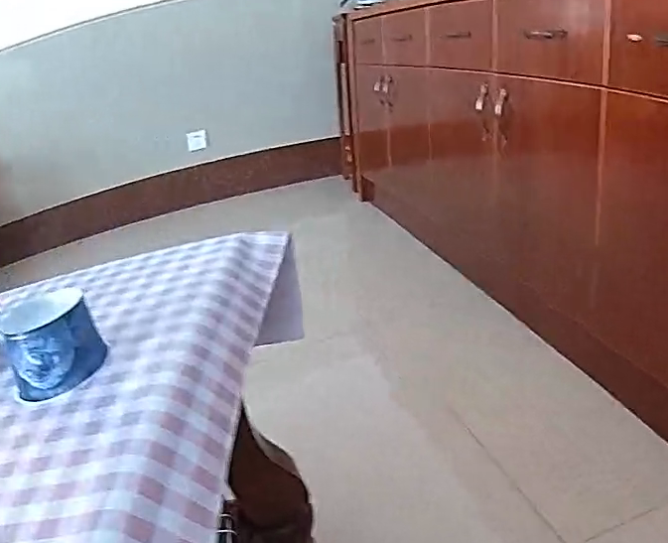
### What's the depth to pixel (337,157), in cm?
294 cm

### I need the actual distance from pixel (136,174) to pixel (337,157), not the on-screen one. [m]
0.96 m

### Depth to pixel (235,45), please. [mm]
2648 mm

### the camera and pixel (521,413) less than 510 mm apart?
no

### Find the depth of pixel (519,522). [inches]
31 in

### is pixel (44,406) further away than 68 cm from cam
no

